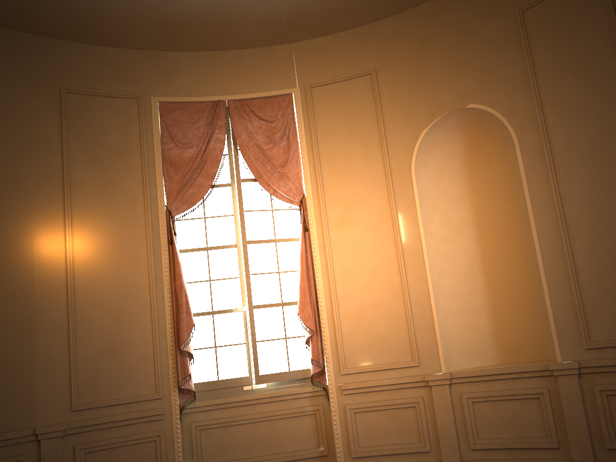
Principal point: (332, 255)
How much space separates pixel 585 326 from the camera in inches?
156

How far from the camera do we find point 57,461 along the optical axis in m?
4.10

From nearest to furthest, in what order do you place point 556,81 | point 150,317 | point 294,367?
point 556,81, point 150,317, point 294,367

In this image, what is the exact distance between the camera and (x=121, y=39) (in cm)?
497

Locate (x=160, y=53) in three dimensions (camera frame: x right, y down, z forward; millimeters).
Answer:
(-1677, -1970, 5209)

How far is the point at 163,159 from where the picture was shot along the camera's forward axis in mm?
5004

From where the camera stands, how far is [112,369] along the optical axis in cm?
447

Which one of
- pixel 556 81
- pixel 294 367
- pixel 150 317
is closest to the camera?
pixel 556 81

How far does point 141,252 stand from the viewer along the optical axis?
477 cm

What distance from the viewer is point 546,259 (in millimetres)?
4195

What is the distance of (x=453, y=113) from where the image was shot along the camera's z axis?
4790 millimetres

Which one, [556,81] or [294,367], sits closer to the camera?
[556,81]

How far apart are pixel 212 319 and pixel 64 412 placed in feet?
4.69

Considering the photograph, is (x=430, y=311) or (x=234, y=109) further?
(x=234, y=109)

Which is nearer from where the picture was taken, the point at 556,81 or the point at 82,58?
the point at 556,81

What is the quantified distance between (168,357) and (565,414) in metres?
3.26

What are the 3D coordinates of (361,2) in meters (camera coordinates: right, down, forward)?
(0.26, -2.31, 4.87)

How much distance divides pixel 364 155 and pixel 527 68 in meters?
1.57

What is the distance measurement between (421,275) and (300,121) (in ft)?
6.28

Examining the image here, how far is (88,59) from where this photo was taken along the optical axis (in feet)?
16.2

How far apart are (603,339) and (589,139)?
149cm

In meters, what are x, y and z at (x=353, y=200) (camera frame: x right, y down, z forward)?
(0.19, -0.52, 5.00)

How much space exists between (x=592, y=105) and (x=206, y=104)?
11.2 feet
